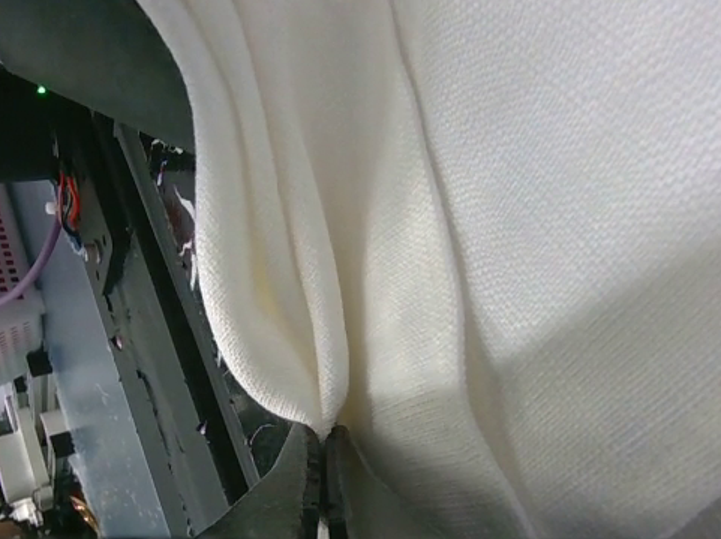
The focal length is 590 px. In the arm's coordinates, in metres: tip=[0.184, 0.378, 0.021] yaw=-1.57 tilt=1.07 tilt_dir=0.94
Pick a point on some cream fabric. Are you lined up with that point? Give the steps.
Cream fabric: pixel (502, 234)
Spot straight below the gripper: (332, 430)
Gap right in the picture ~ 0.046 m
Gap up in the picture ~ 0.054 m
Picture right, in the arm's axes = (cos(yaw), sin(yaw)) = (cos(-1.57), sin(-1.57)) = (0.001, -1.000)
Picture up, in the arm's axes = (-sin(yaw), cos(yaw)) = (1.000, 0.001)
Move = gap right * picture right + gap up * picture up = 0.046 * (0.001, -1.000) + 0.054 * (1.000, 0.001) = (0.054, -0.046) m
Target = tip + move = (0.184, 0.378) + (0.054, -0.046) = (0.238, 0.332) m
Length of the move = sqrt(0.054**2 + (-0.046)**2) = 0.071 m
Lined up (within 0.02 m)? 0.071 >= 0.02, so no
